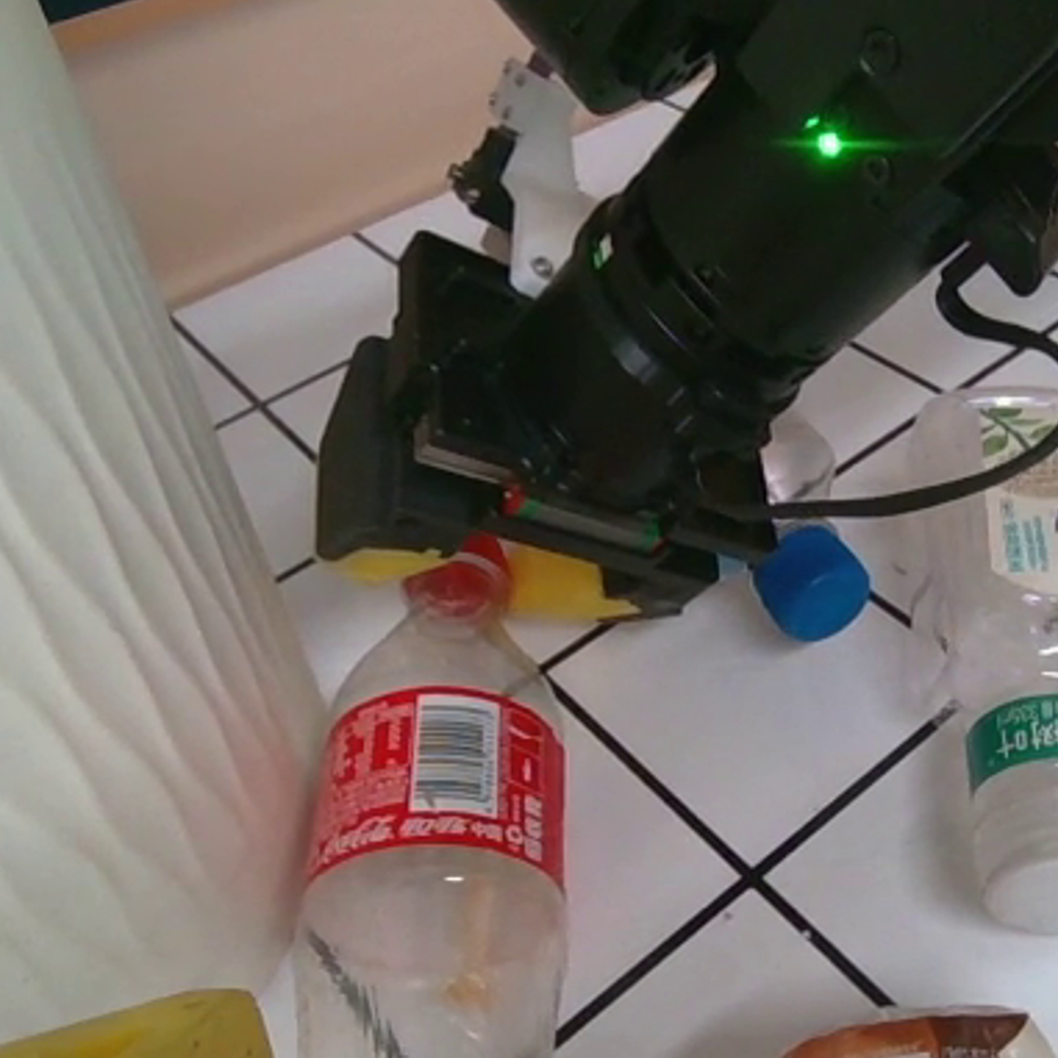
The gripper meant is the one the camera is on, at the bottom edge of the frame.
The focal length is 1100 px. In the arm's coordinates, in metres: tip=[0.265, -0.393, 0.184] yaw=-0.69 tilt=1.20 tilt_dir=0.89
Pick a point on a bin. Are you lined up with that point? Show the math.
Bin: at (4, 531)
Where the gripper would land if lowered straight down: below the picture
Error right in the picture ≈ -0.111 m
Error up in the picture ≈ 0.092 m
Picture right, in the arm's axes = (cos(yaw), sin(yaw)) = (cos(-0.69), sin(-0.69)) = (0.771, -0.637)
Picture up, in the arm's axes = (-sin(yaw), cos(yaw)) = (0.637, 0.771)
Move = error right × picture right + error up × picture up = -0.111 × (0.771, -0.637) + 0.092 × (0.637, 0.771) = (-0.027, 0.142) m
Target = tip + move = (0.265, -0.393) + (-0.027, 0.142) = (0.238, -0.251) m
Distance to move = √((-0.027)² + 0.142²) = 0.145 m
Lined up (within 0.02 m)? 0.145 ≥ 0.02, so no
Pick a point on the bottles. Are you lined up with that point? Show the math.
Bottles: at (434, 923)
Where the gripper would land if lowered straight down: below the picture
Error right in the picture ≈ -0.064 m
Error up in the picture ≈ 0.079 m
Picture right, in the arm's axes = (cos(yaw), sin(yaw)) = (cos(-0.69), sin(-0.69)) = (0.771, -0.637)
Picture up, in the arm's axes = (-sin(yaw), cos(yaw)) = (0.637, 0.771)
Move = error right × picture right + error up × picture up = -0.064 × (0.771, -0.637) + 0.079 × (0.637, 0.771) = (0.001, 0.102) m
Target = tip + move = (0.265, -0.393) + (0.001, 0.102) = (0.266, -0.291) m
Distance to move = √(0.001² + 0.102²) = 0.102 m
Lined up (within 0.02 m)? 0.102 ≥ 0.02, so no
